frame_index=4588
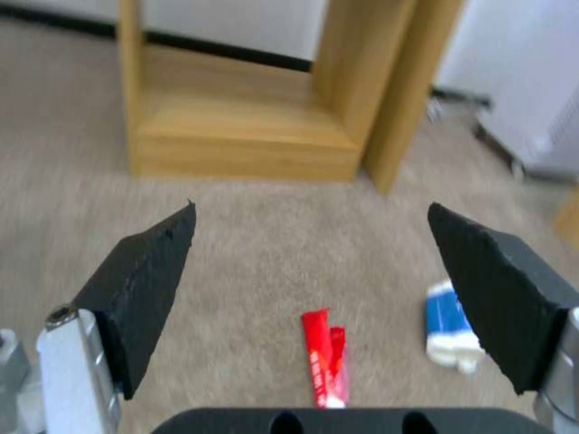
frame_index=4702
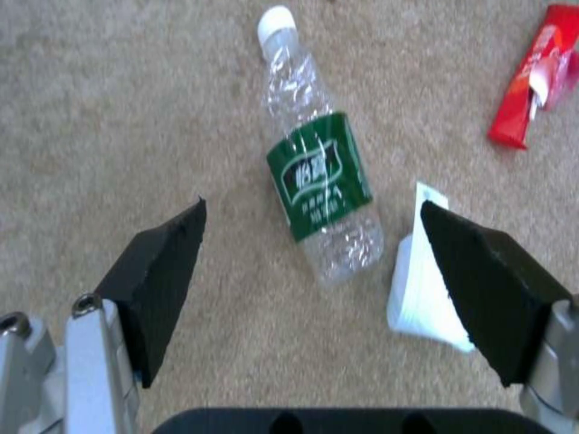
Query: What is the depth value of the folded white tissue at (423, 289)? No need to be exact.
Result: around 227 mm
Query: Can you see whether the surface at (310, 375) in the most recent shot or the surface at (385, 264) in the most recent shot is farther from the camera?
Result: the surface at (385, 264) in the most recent shot
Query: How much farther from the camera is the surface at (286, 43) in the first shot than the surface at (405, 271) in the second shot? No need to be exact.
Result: 965 mm
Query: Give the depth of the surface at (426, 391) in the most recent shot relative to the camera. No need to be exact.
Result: around 243 mm
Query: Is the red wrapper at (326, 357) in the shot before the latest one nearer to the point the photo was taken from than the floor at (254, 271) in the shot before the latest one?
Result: yes
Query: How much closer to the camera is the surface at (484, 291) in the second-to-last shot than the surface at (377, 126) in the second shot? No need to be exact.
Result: 188 mm
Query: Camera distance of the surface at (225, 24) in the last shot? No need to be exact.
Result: around 260 mm
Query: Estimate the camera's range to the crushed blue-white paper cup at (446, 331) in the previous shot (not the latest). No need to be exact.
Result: around 521 mm
